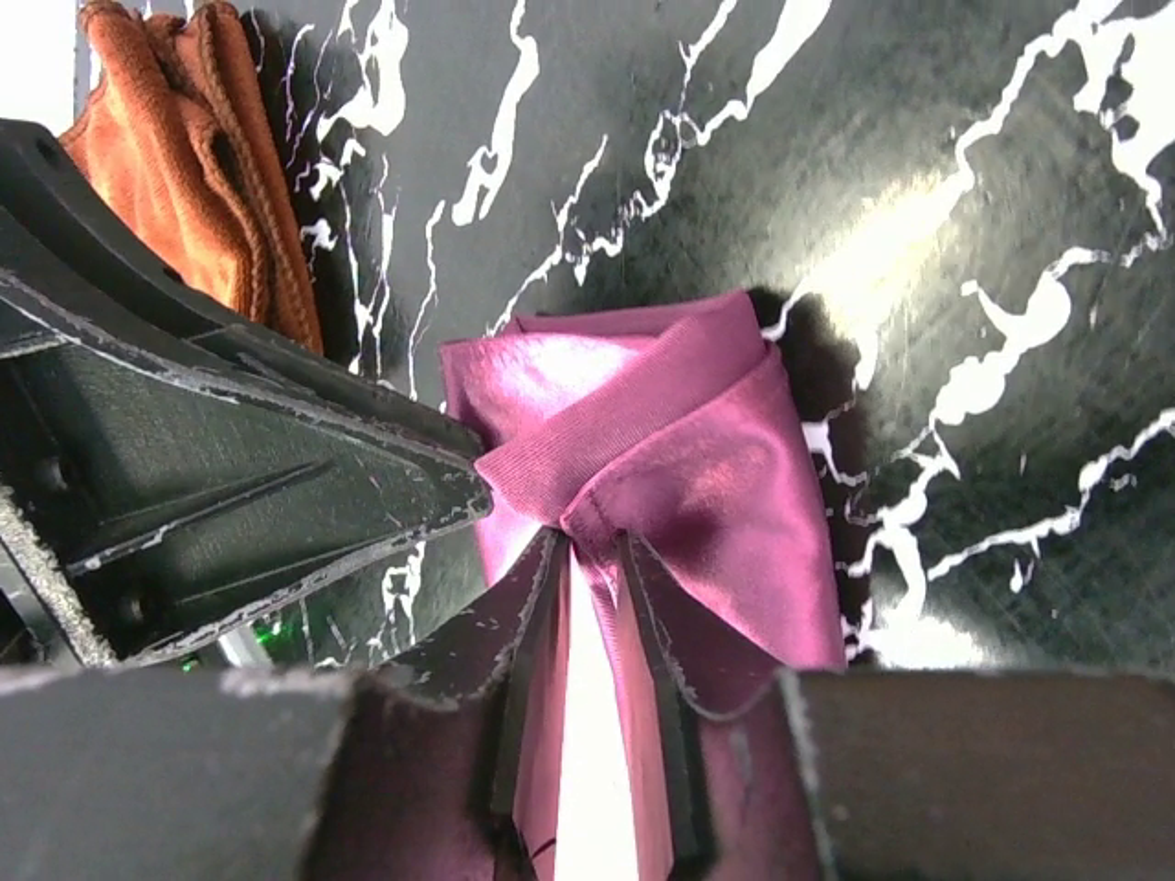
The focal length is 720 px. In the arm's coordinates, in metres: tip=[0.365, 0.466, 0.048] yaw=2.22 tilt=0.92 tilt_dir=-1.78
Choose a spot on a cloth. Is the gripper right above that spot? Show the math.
Cloth: pixel (169, 138)
Spot straight below the gripper: (678, 503)
Offset right in the picture ~ -0.171 m
Offset up in the picture ~ 0.100 m
Picture right, in the arm's axes = (cos(yaw), sin(yaw)) = (cos(2.22), sin(2.22)) = (-0.605, 0.797)
Picture up, in the arm's axes = (-sin(yaw), cos(yaw)) = (-0.797, -0.605)
Move = offset right * picture right + offset up * picture up = -0.171 * (-0.605, 0.797) + 0.100 * (-0.797, -0.605) = (0.024, -0.197) m
New position = tip + move = (0.365, 0.466) + (0.024, -0.197) = (0.389, 0.269) m
Length of the move = sqrt(0.024**2 + (-0.197)**2) = 0.198 m
Lined up (within 0.02 m)? 0.198 >= 0.02, so no
